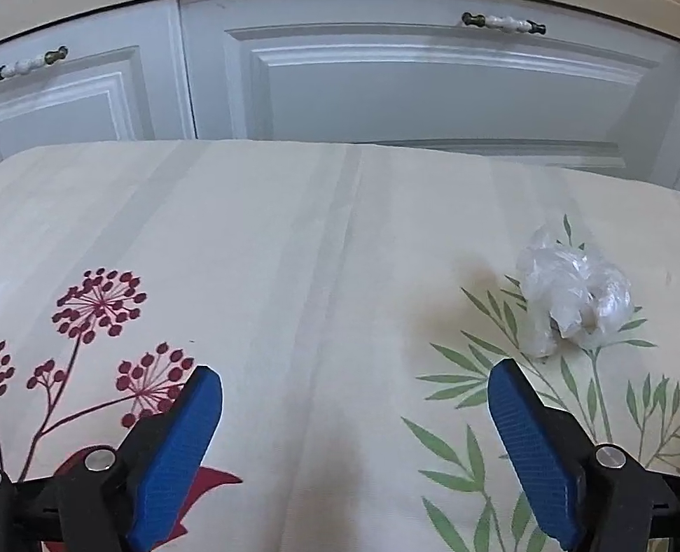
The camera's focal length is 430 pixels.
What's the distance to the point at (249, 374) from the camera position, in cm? The depth is 17.4 cm.
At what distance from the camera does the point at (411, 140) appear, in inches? Close to 22.0 in.
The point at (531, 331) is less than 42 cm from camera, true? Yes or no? Yes.
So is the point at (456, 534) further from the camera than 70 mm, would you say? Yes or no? Yes.
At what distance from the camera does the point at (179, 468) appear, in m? The depth is 0.085 m.
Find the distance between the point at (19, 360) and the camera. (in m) It's roughly 0.170 m from the lens.
